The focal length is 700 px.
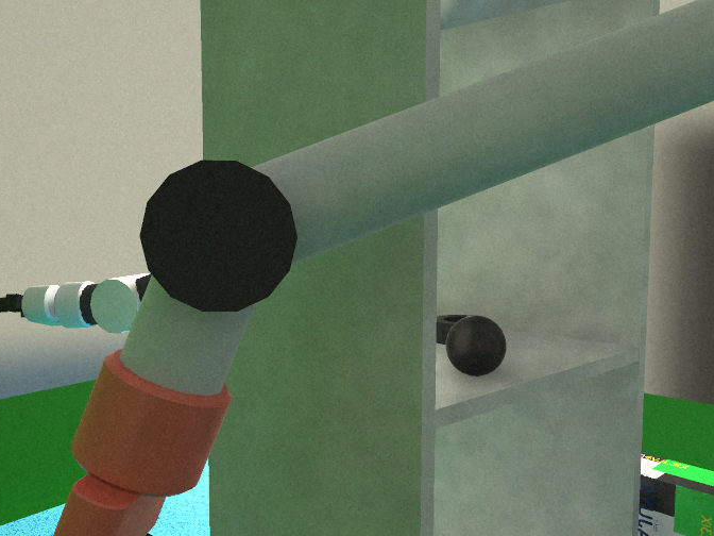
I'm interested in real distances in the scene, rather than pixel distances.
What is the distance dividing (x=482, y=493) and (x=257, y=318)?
1.154 ft

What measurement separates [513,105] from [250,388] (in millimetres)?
318

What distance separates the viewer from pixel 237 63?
1.706 feet

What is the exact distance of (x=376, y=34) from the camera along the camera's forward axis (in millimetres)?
411

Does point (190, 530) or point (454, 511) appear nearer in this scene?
point (454, 511)

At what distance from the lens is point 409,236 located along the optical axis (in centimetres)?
40.1

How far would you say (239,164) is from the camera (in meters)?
0.29

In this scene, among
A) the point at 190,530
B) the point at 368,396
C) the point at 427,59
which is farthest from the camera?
the point at 190,530

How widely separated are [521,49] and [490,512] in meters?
0.47

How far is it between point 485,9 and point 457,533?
1.776 ft

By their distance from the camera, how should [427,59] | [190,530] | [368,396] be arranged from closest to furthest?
[427,59], [368,396], [190,530]

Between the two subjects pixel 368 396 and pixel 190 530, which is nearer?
pixel 368 396

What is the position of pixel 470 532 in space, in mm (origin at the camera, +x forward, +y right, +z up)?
(741, 121, -282)

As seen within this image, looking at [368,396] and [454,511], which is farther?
[454,511]

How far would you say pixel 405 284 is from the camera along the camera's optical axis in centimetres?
40.6

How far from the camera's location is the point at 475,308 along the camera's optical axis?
2.354ft

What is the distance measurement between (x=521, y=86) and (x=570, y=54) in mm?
30

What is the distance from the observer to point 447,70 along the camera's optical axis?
2.381 ft

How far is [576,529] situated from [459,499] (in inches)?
5.53

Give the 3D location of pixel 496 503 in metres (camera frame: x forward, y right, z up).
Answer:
(0.712, 0.144, -0.242)

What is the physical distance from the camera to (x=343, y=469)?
45.8cm

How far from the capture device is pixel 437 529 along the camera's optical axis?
0.78 m

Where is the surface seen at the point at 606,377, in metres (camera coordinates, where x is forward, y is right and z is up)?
(0.614, 0.222, -0.097)
